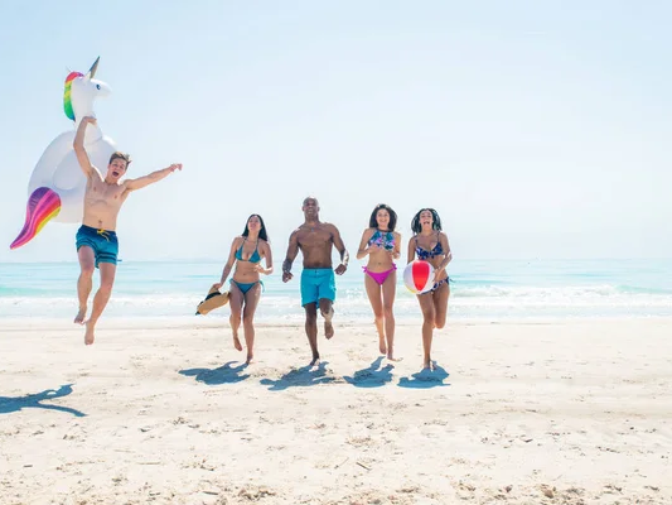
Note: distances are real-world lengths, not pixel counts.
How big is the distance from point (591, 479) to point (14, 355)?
7.69 m

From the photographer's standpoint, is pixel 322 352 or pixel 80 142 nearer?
pixel 80 142

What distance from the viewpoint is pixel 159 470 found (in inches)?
145

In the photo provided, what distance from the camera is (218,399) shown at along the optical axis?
5551mm

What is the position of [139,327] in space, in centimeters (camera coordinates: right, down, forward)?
(-422, 161, 1202)

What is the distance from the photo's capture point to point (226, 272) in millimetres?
7659

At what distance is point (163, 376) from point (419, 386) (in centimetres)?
304

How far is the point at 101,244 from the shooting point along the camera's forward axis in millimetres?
6081

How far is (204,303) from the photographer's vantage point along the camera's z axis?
7.52 m

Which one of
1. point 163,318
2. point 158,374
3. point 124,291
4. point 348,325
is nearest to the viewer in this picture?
point 158,374

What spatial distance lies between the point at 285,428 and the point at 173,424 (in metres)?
0.96

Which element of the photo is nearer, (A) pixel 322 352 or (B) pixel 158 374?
(B) pixel 158 374

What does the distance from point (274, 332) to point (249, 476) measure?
7080mm

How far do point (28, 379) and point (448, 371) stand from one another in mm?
4995

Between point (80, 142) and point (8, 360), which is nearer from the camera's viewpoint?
point (80, 142)

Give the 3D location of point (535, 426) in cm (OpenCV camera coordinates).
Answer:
(164, 143, 461)

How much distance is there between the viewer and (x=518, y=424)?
4657 mm

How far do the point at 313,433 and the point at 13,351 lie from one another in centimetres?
608

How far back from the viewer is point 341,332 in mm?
10586

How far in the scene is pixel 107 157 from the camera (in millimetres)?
6624

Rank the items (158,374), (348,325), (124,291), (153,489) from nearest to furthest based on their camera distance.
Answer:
(153,489), (158,374), (348,325), (124,291)

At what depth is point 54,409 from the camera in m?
5.17

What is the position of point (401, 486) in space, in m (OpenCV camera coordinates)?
(0.40, 1.42, 3.41)
